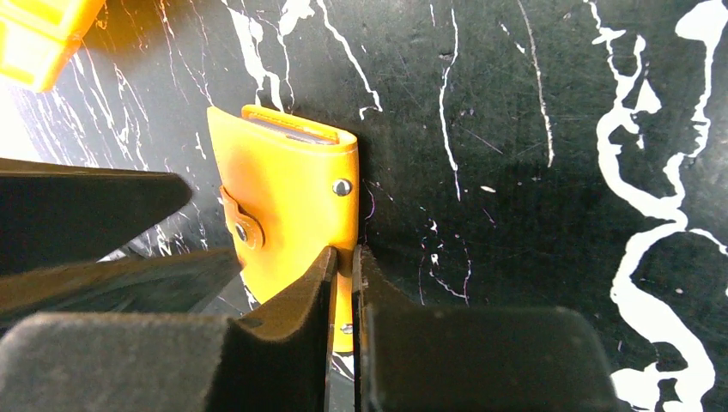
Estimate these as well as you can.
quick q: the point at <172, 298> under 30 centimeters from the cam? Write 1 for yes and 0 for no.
1
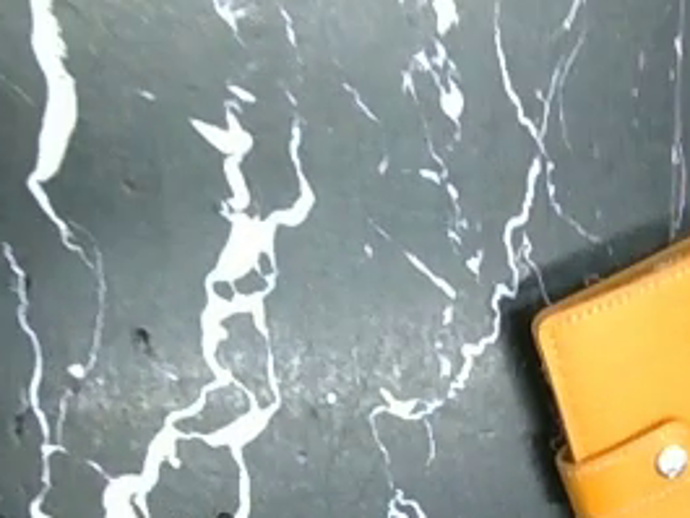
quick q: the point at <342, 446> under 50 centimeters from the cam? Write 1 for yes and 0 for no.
1
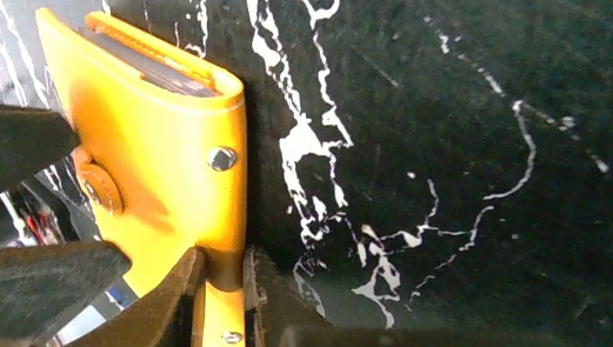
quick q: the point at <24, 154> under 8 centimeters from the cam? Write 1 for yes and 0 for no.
0
